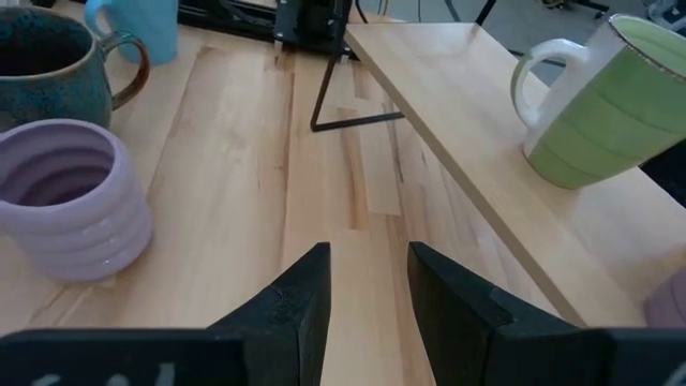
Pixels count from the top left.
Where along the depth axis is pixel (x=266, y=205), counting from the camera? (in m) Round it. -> around 0.37 meters
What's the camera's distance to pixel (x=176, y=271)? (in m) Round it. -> around 0.31 meters
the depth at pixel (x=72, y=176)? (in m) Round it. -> around 0.28 meters
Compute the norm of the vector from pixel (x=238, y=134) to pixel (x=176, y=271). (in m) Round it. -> around 0.18 meters
